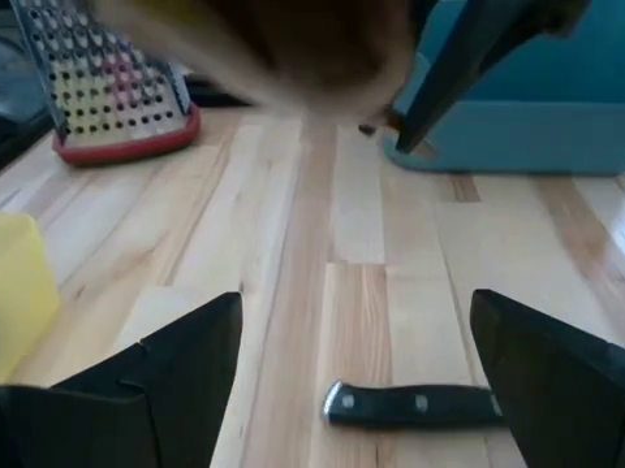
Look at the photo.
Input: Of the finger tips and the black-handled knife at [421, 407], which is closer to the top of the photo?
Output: the finger tips
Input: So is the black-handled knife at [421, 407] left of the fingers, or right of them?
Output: right
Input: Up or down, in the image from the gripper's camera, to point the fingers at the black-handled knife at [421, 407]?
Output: down
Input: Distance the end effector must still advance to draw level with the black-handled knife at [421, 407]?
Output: 3.0 inches
